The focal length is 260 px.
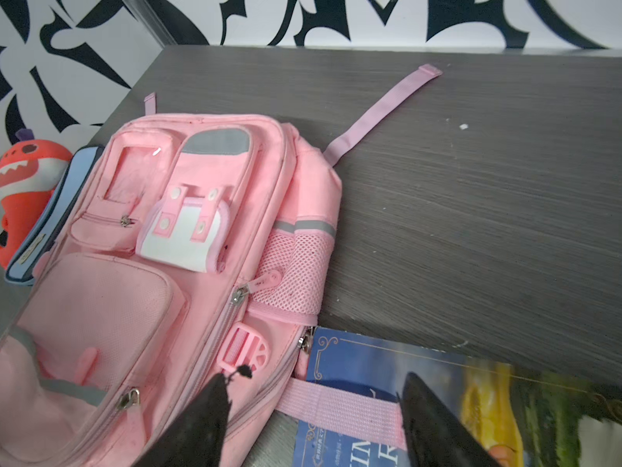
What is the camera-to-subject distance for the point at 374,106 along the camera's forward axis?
34.1 cm

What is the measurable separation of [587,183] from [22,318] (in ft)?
1.827

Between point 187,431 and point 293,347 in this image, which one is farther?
point 293,347

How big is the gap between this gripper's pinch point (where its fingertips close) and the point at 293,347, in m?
0.129

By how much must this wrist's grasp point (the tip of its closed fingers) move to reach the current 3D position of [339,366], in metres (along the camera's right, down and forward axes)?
(0.023, 0.051, 0.121)

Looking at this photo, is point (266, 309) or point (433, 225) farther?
point (433, 225)

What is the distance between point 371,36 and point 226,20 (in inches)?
12.67

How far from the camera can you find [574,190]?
0.222 m

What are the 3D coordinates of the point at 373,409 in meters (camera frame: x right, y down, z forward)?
(0.047, 0.125, 0.196)

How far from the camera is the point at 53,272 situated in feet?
0.971

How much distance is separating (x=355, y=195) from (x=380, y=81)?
0.174 meters

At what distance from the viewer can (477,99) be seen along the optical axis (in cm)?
29.3

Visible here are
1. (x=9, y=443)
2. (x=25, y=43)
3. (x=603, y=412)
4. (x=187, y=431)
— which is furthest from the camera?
(x=25, y=43)

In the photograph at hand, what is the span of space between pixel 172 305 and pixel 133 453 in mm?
96

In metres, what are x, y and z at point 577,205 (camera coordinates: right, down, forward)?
(0.226, -0.022, 0.216)

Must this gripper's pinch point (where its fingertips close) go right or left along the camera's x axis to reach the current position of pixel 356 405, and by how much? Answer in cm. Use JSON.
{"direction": "right", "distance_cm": 3.4}

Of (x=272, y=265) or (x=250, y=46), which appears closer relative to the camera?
(x=272, y=265)

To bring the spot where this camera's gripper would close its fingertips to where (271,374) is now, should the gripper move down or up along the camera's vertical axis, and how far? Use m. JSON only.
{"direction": "down", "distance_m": 0.053}

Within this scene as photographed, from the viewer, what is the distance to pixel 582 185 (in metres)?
0.221

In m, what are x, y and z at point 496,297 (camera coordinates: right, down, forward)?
(0.152, 0.049, 0.210)

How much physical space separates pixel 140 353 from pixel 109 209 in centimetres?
20.4

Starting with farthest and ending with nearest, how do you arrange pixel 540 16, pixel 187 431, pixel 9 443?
pixel 540 16
pixel 9 443
pixel 187 431

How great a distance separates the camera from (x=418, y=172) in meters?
0.280

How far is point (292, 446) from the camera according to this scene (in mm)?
219

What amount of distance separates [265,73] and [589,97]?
43.6cm

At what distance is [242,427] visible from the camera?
0.673ft

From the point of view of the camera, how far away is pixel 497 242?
22.5 centimetres
